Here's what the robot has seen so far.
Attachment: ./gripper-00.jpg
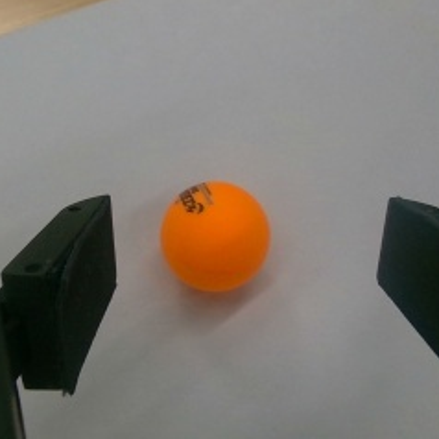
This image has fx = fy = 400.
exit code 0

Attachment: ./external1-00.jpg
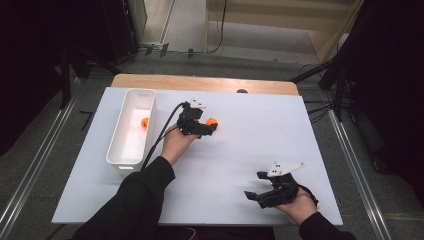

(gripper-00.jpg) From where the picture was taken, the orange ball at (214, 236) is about 5.2in away.
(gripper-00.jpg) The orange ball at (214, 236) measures 1.5in across.
